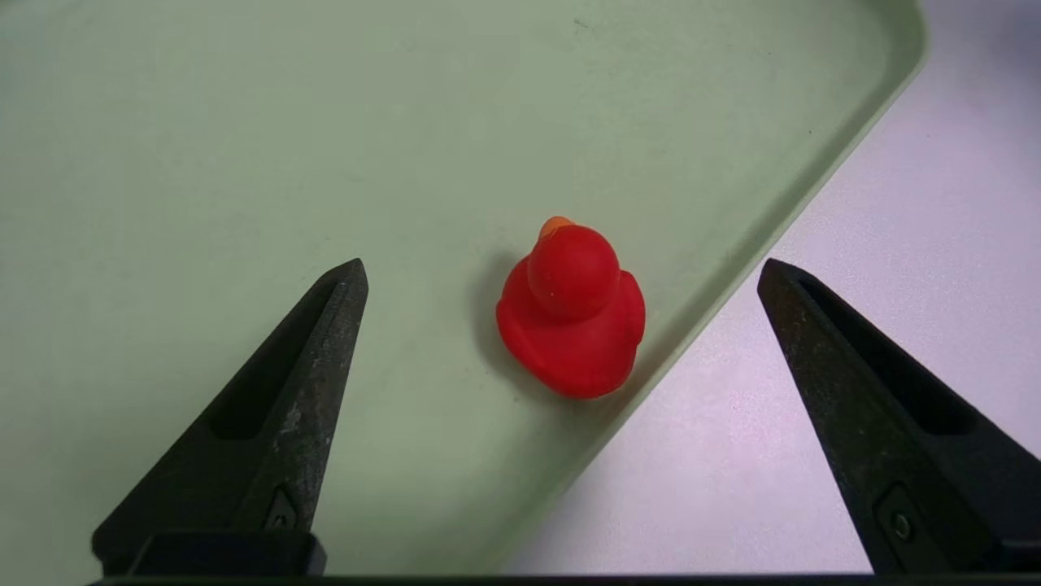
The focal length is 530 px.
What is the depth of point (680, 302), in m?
0.190
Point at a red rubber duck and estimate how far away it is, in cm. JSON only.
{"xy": [569, 310], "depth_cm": 15.0}
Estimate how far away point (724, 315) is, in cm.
19.0
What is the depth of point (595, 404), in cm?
17.7
